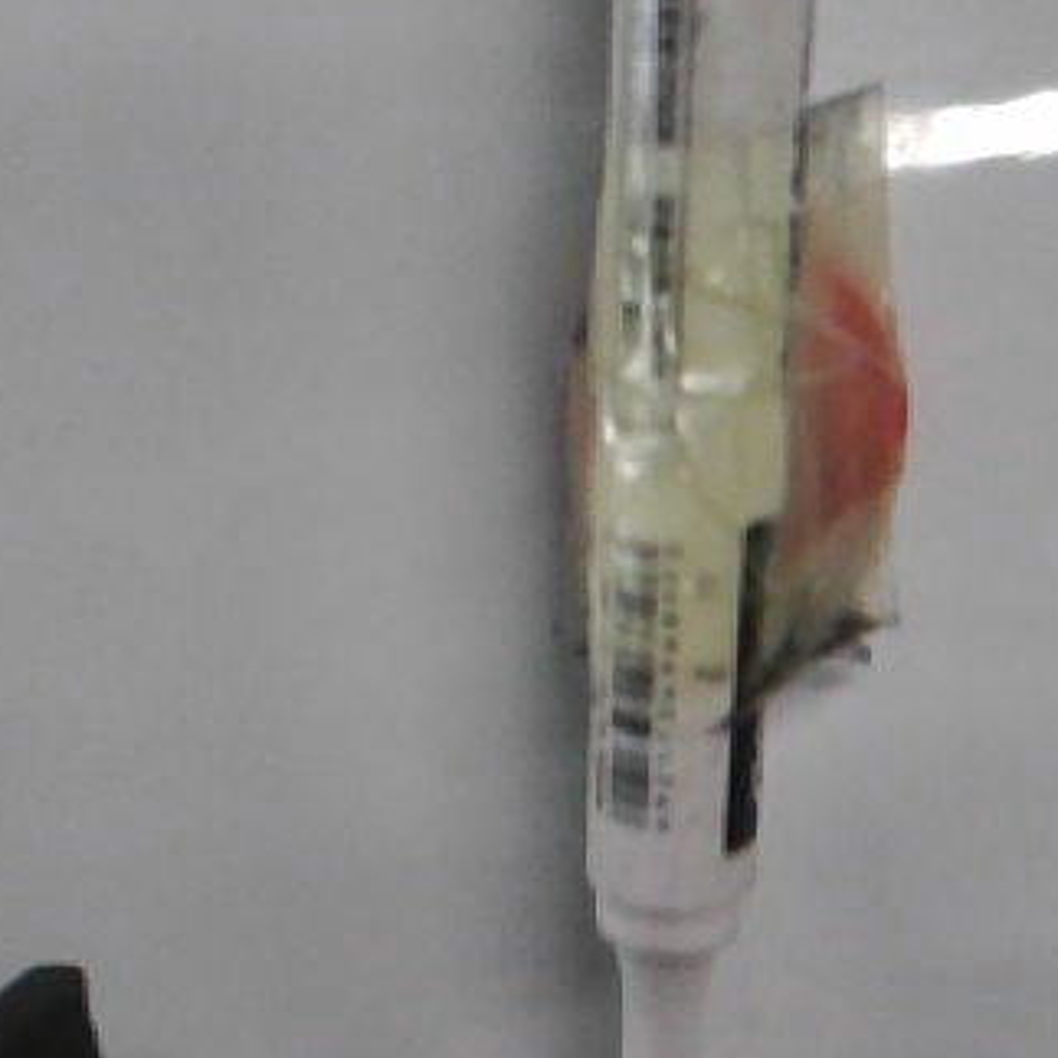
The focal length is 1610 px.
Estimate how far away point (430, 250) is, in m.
0.14
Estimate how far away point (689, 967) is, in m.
0.14
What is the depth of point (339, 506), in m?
0.15
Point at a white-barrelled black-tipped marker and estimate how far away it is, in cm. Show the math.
Position in the image: (673, 568)
Endpoints: (583, 524), (775, 536)
Span in the image = sqrt((775 - 583)^2 + (536 - 524)^2) = 192 px
Real span ≈ 1.6 cm
Depth = focal length * real span / span in the image = 1610 * 1.6 / 192 = 13.4 cm
